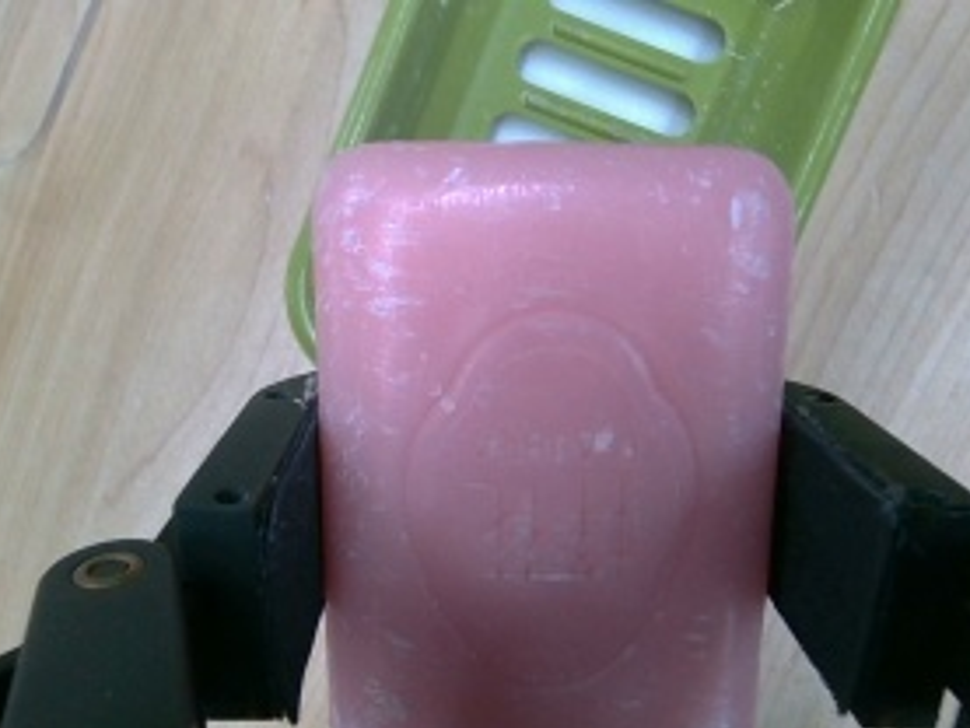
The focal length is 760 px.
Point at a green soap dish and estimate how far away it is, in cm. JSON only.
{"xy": [614, 71], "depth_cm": 17.1}
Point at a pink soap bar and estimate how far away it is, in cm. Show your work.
Location: (551, 278)
Endpoints: (323, 467), (772, 467)
Size in the image = 772 - 323 = 449 px
Physical size ≈ 4.5 cm
Depth = focal length · physical size / size in the image = 760 · 4.5 / 449 = 7.6 cm
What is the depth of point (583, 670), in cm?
7.7
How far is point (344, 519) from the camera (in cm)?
7.7
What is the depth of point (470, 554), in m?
0.074
